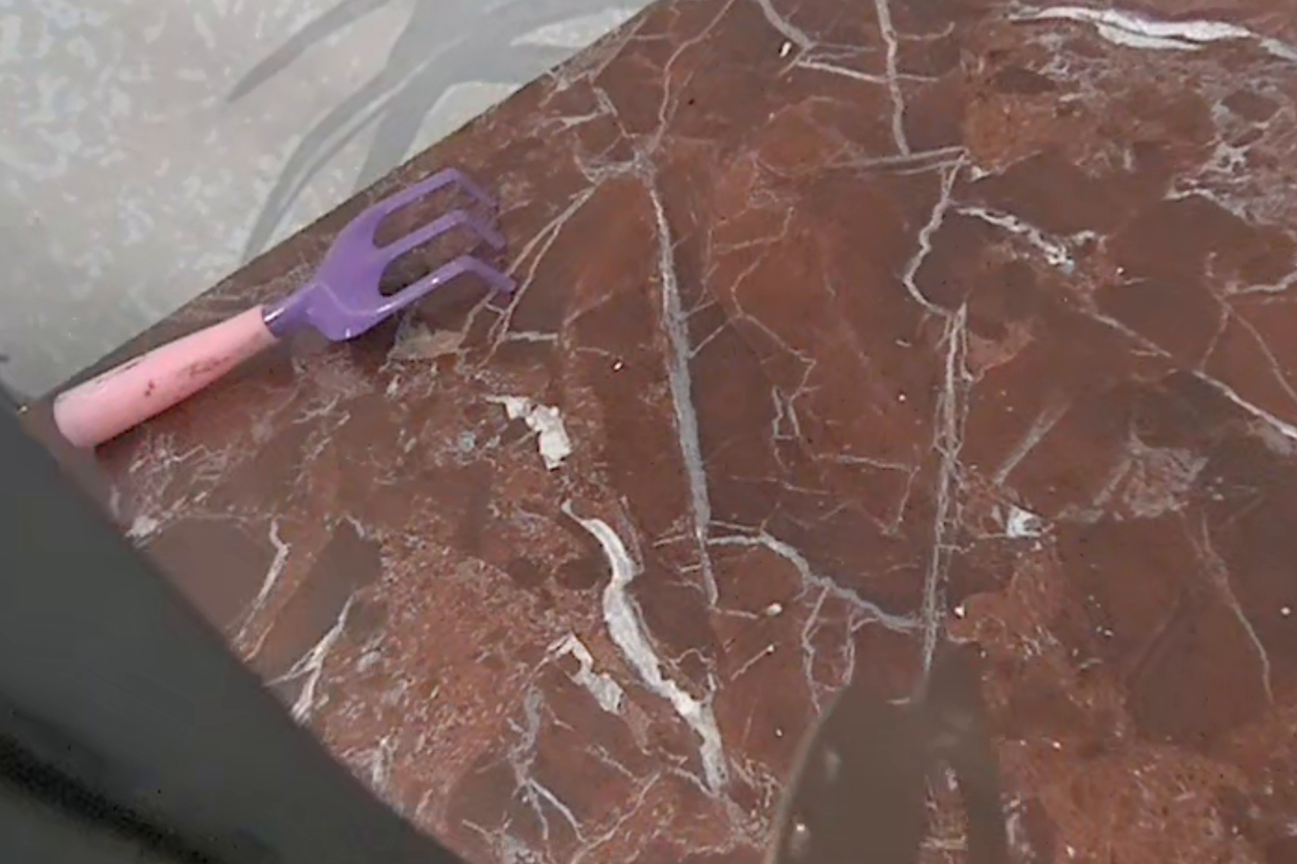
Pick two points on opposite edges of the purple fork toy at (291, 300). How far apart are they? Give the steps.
True size ≈ 18.3 cm
Edges: (110, 368), (497, 224)
Apparent size = √((497 − 110)² + (368 − 224)²) = 413 px
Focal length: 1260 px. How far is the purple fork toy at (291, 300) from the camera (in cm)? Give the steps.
Distance = focal length × true size ÷ apparent size = 1260 × 18.3 ÷ 413 = 55.8 cm
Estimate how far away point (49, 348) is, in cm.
66.8
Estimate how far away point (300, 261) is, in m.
0.608
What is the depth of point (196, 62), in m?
0.626
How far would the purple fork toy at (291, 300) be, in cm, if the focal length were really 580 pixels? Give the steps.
Distance = focal length × true size ÷ apparent size = 580 × 18.3 ÷ 413 = 25.7 cm
